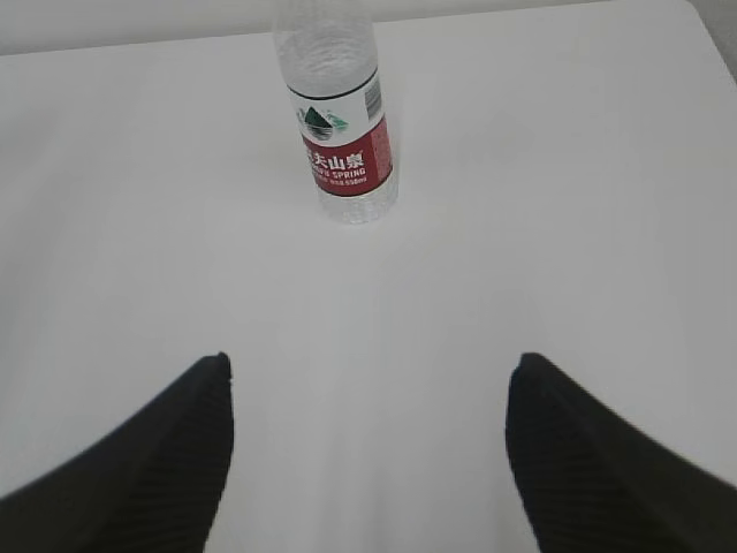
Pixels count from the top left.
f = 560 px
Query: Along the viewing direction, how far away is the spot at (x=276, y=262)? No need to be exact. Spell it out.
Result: forty-one centimetres
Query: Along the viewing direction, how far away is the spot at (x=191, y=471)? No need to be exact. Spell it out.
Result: nine centimetres
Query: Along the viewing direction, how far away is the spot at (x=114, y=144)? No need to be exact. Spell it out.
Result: fifty-two centimetres
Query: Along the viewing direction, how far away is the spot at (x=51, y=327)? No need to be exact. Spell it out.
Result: forty centimetres
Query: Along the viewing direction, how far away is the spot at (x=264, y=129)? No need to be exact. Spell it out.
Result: fifty centimetres
